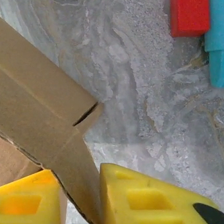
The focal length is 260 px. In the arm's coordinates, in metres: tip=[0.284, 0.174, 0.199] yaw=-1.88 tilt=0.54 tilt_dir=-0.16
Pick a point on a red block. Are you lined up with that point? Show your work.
Red block: pixel (190, 1)
Going straight down, the gripper lands at: (84, 176)
Gap right in the picture ~ 0.092 m
Gap up in the picture ~ 0.121 m
Picture right, in the arm's axes = (cos(yaw), sin(yaw)) = (cos(-1.88), sin(-1.88)) = (-0.304, -0.953)
Picture up, in the arm's axes = (-sin(yaw), cos(yaw)) = (0.953, -0.304)
Move = gap right * picture right + gap up * picture up = 0.092 * (-0.304, -0.953) + 0.121 * (0.953, -0.304) = (0.087, -0.124) m
Goal = tip + move = (0.284, 0.174) + (0.087, -0.124) = (0.371, 0.050) m
Distance to move = sqrt(0.087**2 + (-0.124)**2) = 0.151 m
Lined up (within 0.02 m)? 0.151 >= 0.02, so no
